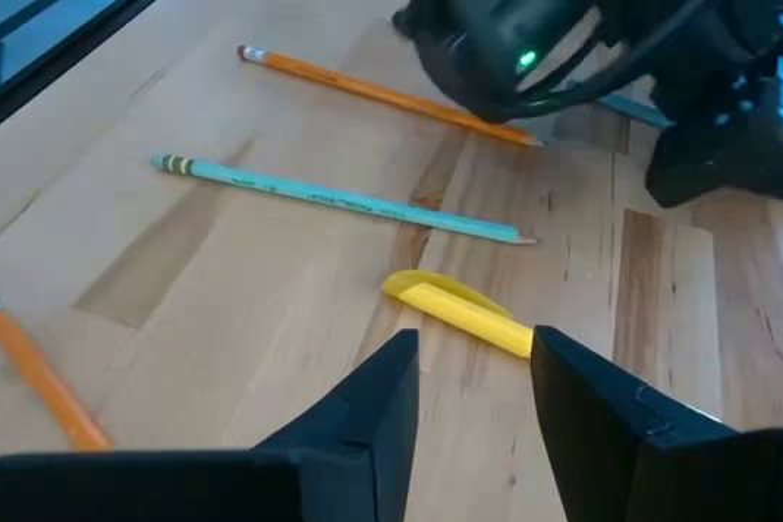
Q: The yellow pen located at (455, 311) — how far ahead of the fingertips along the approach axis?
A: around 7.3 centimetres
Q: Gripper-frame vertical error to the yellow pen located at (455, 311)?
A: down 2.7 centimetres
